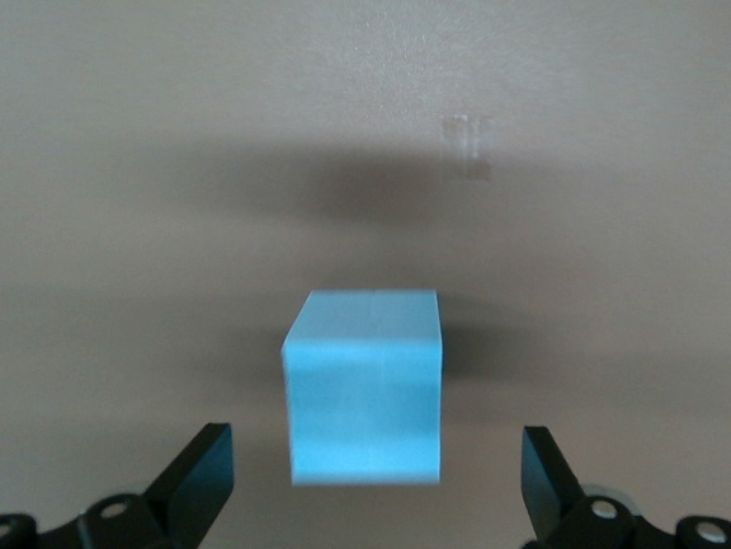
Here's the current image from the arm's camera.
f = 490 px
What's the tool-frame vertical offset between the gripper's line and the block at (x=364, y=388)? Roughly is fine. 4 mm up
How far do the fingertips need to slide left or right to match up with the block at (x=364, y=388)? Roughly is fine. 8 mm left
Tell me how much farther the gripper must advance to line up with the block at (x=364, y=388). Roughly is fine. 32 mm
